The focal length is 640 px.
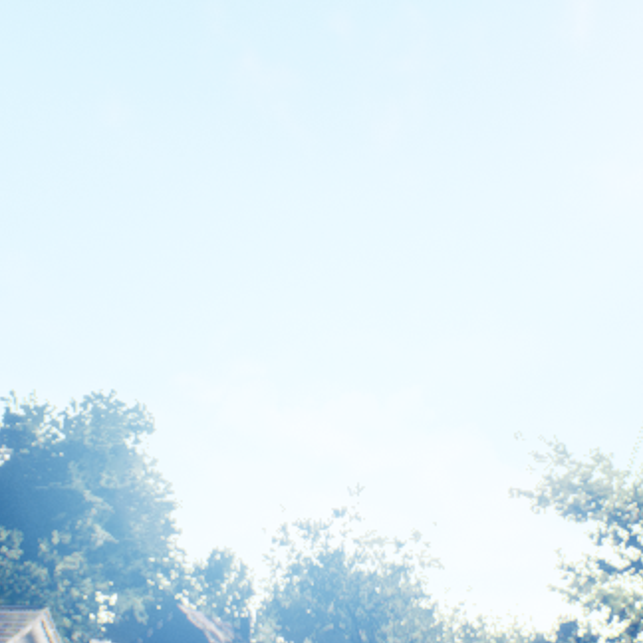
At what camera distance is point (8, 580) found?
53.2 meters

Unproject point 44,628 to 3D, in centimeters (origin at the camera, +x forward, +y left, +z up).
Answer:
(2453, 1115, -1252)

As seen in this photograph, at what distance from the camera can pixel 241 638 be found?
166 feet

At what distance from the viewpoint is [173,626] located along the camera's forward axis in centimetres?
4428

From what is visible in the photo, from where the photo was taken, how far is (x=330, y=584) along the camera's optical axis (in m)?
56.7

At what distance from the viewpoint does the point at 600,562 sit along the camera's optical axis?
2821 cm

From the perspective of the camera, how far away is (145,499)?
242 feet

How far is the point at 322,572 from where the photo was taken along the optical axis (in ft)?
182

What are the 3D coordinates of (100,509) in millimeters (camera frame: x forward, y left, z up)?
(66382, 23634, -20573)

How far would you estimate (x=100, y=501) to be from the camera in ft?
208

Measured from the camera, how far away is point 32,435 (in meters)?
75.5

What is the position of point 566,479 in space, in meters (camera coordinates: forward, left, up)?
(30.17, -12.00, -7.96)
